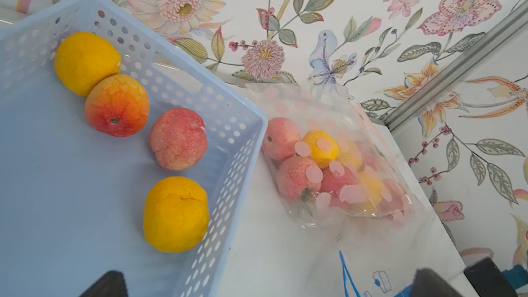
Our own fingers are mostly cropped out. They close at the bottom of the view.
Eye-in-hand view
the yellow citrus at (88, 57) along-axis offset from fingertips (cm) = 25.0
range to the pink peach at (300, 176) from gripper tips (cm) = 32.0
the yellow citrus at (88, 57) left or right of hand = left
